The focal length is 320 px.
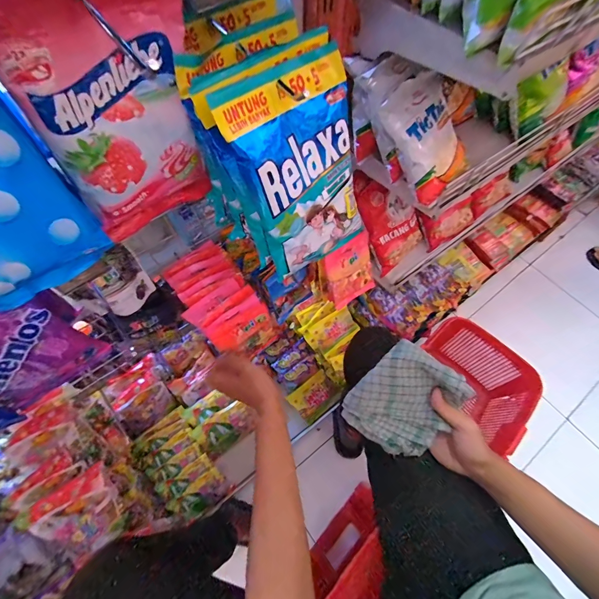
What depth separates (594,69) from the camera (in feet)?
1.801

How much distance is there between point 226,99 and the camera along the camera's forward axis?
248 mm

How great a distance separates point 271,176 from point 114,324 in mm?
426

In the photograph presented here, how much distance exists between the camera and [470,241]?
106.7 centimetres

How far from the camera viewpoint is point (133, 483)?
664 millimetres

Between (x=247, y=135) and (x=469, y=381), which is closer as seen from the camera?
(x=247, y=135)

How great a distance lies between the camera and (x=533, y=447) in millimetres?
1053

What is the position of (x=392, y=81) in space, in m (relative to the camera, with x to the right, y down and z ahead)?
(0.133, -0.310, 0.458)

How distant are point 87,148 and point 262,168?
0.139 metres

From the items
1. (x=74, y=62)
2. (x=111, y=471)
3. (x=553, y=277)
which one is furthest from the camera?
(x=553, y=277)

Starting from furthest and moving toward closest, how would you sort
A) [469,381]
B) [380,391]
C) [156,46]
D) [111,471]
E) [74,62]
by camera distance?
1. [469,381]
2. [111,471]
3. [380,391]
4. [156,46]
5. [74,62]

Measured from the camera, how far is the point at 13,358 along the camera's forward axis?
396 millimetres

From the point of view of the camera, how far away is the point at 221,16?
293 mm

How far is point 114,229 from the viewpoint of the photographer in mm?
329

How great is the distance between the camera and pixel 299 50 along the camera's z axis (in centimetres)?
27.6

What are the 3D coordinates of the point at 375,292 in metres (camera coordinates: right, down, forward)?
(0.211, -0.021, 0.899)

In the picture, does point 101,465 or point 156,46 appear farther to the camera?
point 101,465

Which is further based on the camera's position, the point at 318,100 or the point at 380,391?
the point at 380,391

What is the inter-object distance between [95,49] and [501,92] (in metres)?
0.392

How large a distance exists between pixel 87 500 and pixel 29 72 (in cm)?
62.9

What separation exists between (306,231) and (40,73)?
0.760 feet

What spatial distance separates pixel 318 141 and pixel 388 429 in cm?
36.4

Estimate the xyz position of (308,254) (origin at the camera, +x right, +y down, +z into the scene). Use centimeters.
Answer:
(1.0, -4.9, 35.5)
